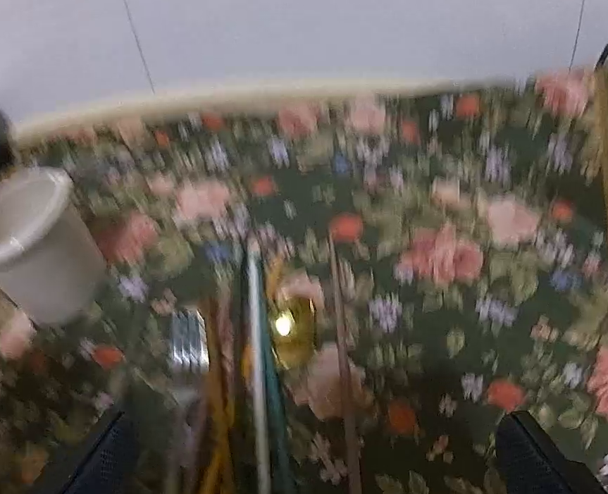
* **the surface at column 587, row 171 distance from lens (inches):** 11.6
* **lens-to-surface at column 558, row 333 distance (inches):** 9.8
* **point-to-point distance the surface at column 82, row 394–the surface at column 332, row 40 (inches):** 14.6
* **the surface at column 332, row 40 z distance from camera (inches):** 15.2
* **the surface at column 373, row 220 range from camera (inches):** 13.4
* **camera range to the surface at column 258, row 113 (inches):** 17.2
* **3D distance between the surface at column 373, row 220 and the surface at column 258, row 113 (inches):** 7.2
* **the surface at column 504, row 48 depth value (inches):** 14.1
